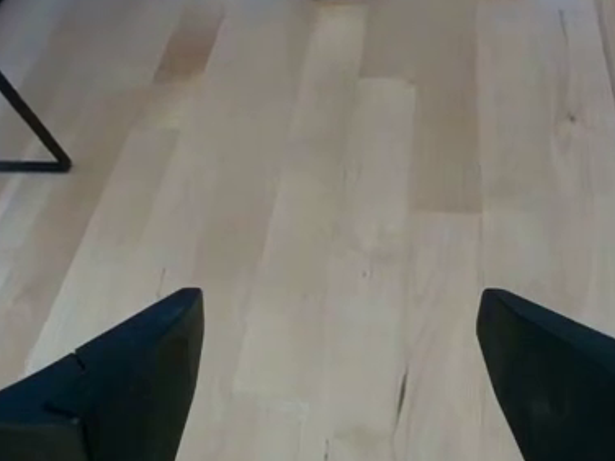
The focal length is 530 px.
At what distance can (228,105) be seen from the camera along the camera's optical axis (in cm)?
44.5

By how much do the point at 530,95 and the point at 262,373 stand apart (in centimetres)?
28.4

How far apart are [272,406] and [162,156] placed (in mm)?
224

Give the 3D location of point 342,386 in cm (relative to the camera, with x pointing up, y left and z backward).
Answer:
(-8.9, -2.0, -30.2)

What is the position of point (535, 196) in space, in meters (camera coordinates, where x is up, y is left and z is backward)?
(0.022, -0.150, -0.353)

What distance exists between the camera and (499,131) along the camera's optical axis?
388mm

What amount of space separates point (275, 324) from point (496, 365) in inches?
9.43

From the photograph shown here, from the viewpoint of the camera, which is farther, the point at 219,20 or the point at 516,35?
the point at 219,20

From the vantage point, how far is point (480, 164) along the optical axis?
1.226 feet

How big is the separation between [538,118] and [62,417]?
39.7cm

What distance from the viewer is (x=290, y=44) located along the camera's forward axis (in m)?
0.477

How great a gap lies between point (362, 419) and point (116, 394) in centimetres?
24.2

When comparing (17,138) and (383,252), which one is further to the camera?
(17,138)

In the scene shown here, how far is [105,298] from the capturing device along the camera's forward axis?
35.7cm

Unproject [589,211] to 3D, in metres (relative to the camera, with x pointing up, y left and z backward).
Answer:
(0.012, -0.179, -0.341)

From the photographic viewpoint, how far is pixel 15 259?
38.7 cm

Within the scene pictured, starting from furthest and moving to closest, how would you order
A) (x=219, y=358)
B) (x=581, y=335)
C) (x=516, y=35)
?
(x=516, y=35) > (x=219, y=358) > (x=581, y=335)

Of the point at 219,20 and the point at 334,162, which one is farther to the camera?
the point at 219,20

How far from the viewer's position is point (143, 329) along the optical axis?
86 millimetres

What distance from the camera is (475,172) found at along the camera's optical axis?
14.59 inches

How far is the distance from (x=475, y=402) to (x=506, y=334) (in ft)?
0.702

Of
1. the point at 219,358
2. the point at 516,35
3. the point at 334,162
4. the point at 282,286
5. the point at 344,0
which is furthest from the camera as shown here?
the point at 344,0

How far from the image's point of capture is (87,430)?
63mm
